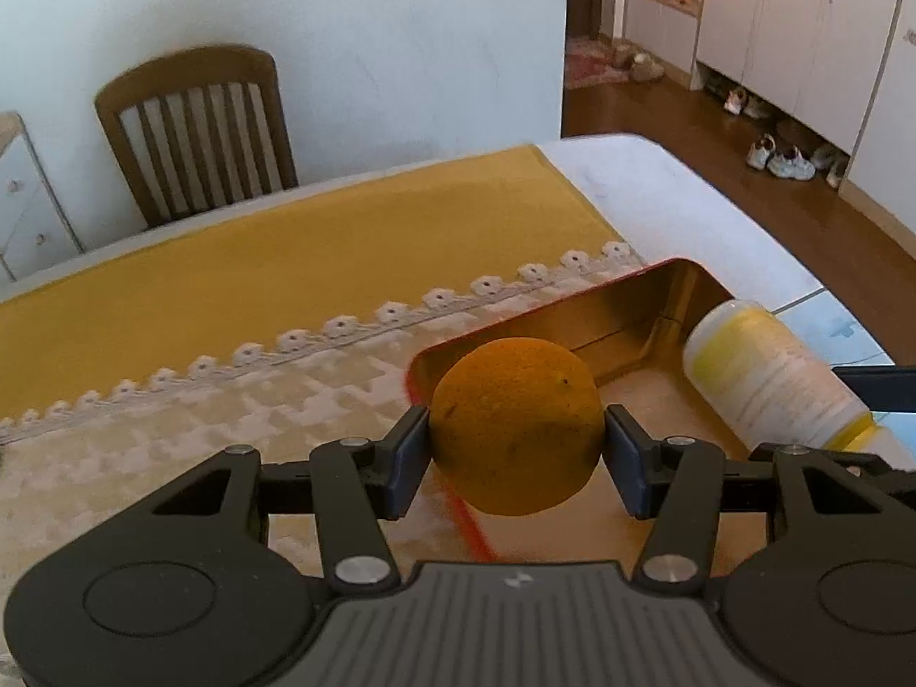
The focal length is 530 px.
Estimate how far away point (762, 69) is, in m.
1.938
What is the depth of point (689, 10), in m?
2.221
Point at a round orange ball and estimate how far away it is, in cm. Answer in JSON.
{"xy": [516, 416], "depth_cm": 12.9}
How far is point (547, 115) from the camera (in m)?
1.315
